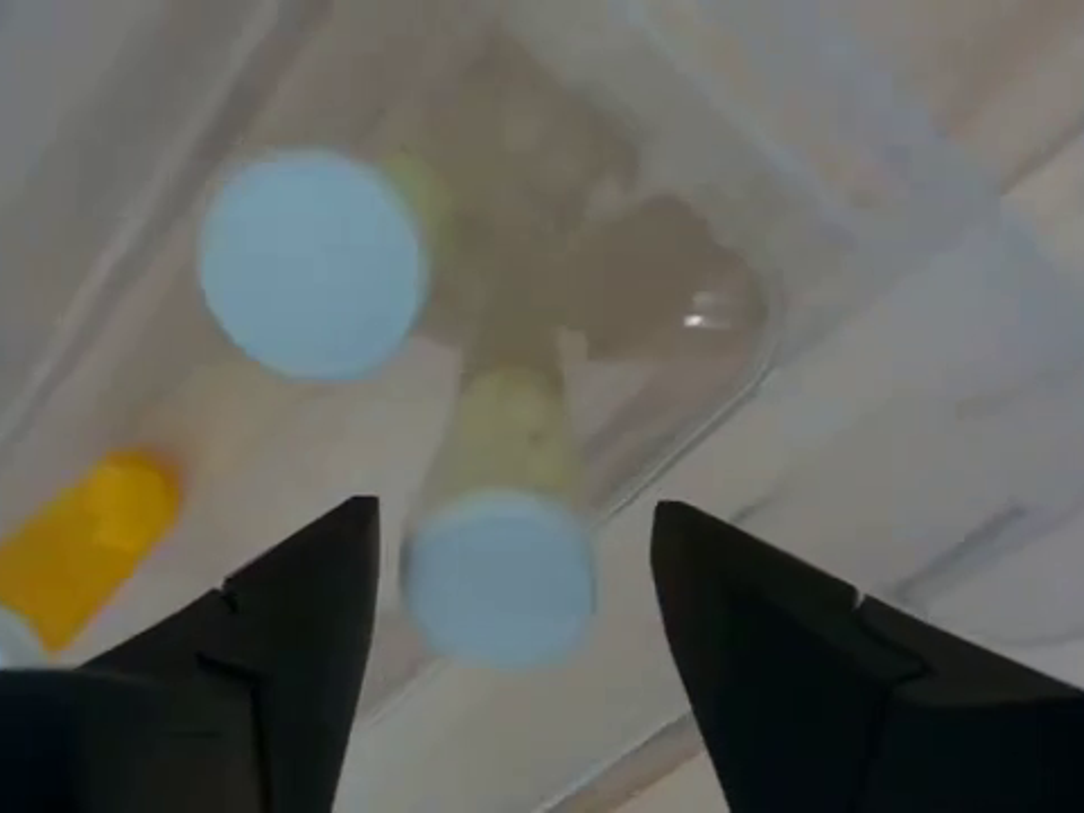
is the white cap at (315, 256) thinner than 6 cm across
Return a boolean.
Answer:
true
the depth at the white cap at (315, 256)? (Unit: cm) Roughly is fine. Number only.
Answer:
8
